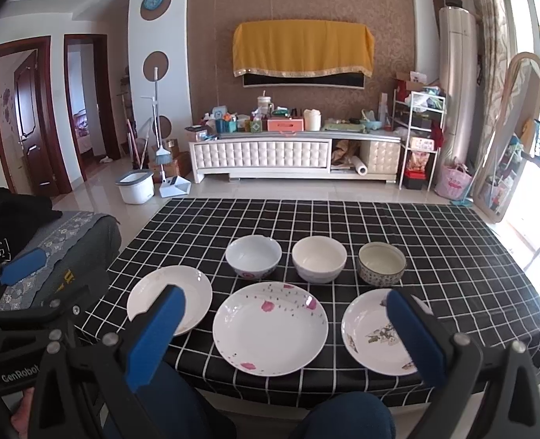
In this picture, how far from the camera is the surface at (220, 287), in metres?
0.477 m.
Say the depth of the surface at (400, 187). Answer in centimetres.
181.8 cm.
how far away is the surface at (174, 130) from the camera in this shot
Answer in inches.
84.5 in.
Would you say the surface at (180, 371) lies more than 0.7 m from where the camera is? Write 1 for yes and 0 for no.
0
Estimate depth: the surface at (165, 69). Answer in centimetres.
180.8 cm.
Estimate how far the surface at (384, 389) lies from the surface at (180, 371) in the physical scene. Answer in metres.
0.325 m.
